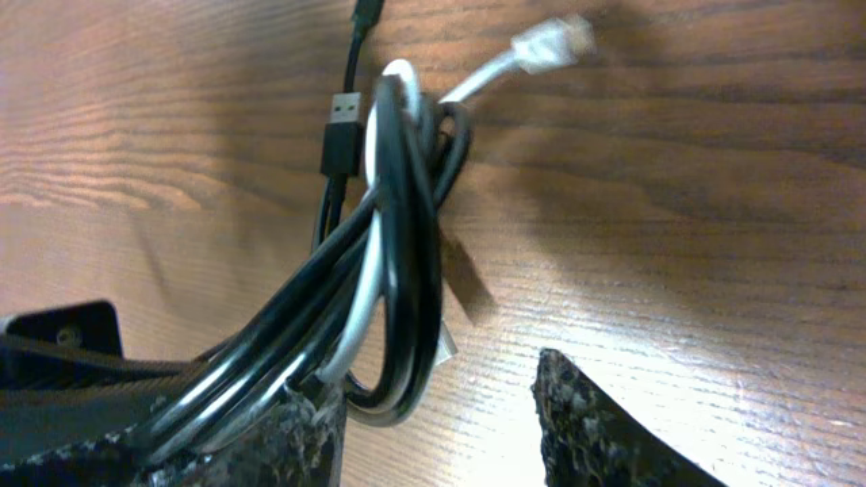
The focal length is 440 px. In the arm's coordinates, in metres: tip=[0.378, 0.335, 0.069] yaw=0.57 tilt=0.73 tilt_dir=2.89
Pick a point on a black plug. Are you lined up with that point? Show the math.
Black plug: pixel (343, 129)
Spot straight below the gripper: (536, 354)
Offset right in the image: about -0.079 m
Offset up in the image: about 0.092 m
Image right, in the arm's axes = (cos(yaw), sin(yaw)) = (cos(0.57), sin(0.57)) = (0.842, 0.540)
Image up, in the arm's axes = (-sin(yaw), cos(yaw)) = (-0.540, 0.842)
Move = offset right * image right + offset up * image up = -0.079 * (0.842, 0.540) + 0.092 * (-0.540, 0.842) = (-0.116, 0.035) m
Target = tip + move = (0.378, 0.335) + (-0.116, 0.035) = (0.262, 0.370) m
Length of the move = sqrt((-0.116)^2 + 0.035^2) = 0.121 m
Lined up (within 0.02 m)? 0.121 >= 0.02, so no
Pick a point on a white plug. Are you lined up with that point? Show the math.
White plug: pixel (550, 49)
Spot straight below the gripper: (536, 354)
Offset right in the image: about 0.009 m
Offset up in the image: about 0.108 m
Image right, in the arm's axes = (cos(yaw), sin(yaw)) = (cos(0.57), sin(0.57)) = (0.842, 0.540)
Image up, in the arm's axes = (-sin(yaw), cos(yaw)) = (-0.540, 0.842)
Move = offset right * image right + offset up * image up = 0.009 * (0.842, 0.540) + 0.108 * (-0.540, 0.842) = (-0.051, 0.096) m
Target = tip + move = (0.378, 0.335) + (-0.051, 0.096) = (0.327, 0.431) m
Length of the move = sqrt((-0.051)^2 + 0.096^2) = 0.109 m
Lined up (within 0.02 m)? 0.109 >= 0.02, so no
